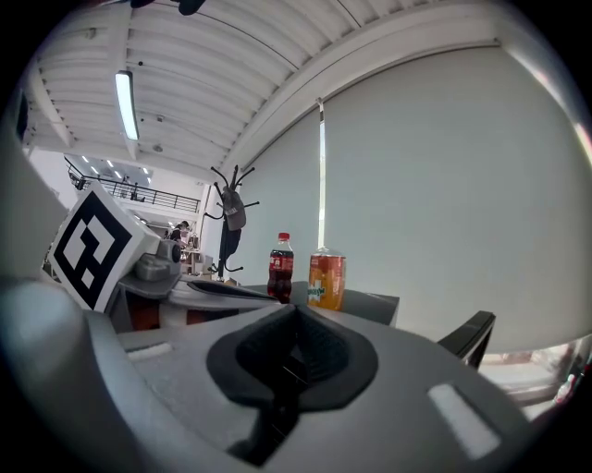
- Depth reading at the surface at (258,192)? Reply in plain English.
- 164.1 cm or so.
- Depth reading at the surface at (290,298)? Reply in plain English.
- 34.5 cm or so.
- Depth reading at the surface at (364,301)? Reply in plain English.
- 33.7 cm or so.
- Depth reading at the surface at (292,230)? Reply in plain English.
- 106.4 cm or so.
